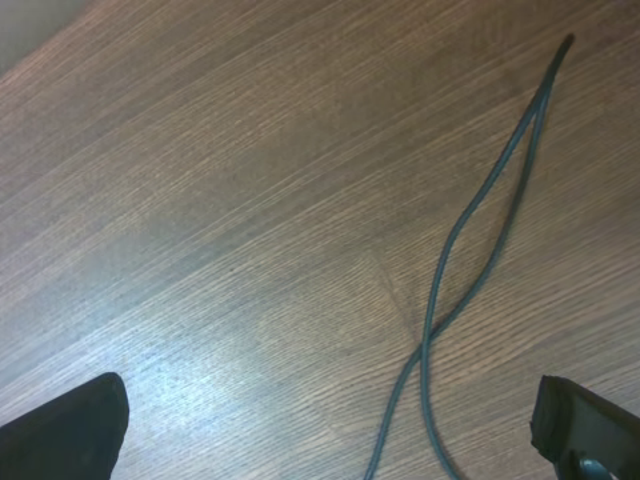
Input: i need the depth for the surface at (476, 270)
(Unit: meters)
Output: 0.265
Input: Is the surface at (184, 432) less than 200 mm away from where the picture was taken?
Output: No.
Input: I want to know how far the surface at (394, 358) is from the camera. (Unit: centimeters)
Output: 27.5
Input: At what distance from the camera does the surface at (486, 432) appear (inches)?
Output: 10.1
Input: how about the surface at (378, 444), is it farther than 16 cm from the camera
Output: Yes.
